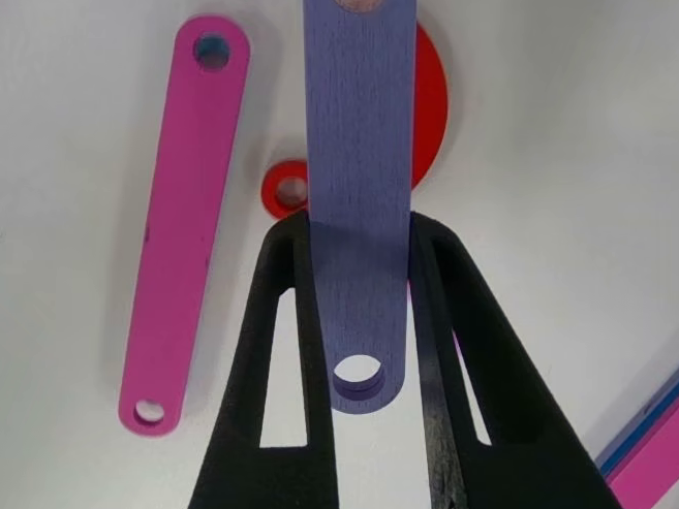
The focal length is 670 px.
Which sits in front relative to the camera, the pink bar located at [185, 222] or the whole purple bar located at [359, 156]?
Answer:
whole purple bar
real length of the pink bar located at [185, 222]? Measure in inches.
Answer:
5.1
What's the depth of the red crescent in this frame? Measure in inches.
Answer:
7.3
